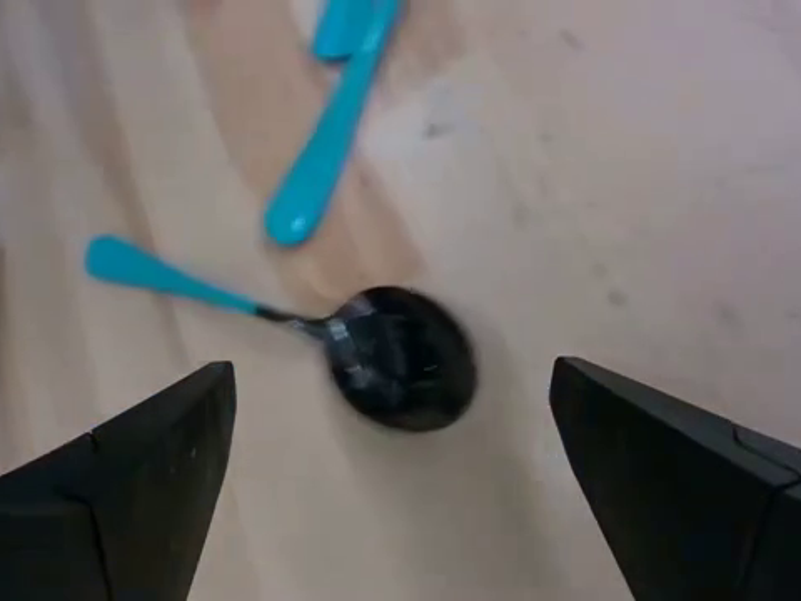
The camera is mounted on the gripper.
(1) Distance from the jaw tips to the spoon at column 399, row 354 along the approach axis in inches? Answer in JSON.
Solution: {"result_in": 0.7}
